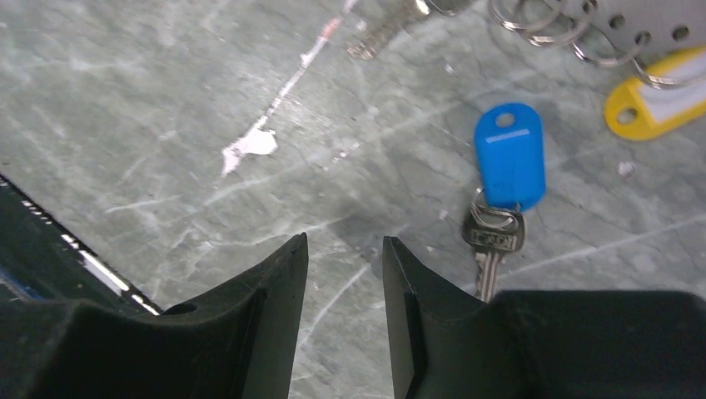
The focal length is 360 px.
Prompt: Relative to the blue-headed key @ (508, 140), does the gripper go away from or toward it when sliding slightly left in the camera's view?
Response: away from

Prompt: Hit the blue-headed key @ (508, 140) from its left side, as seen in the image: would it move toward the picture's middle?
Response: no

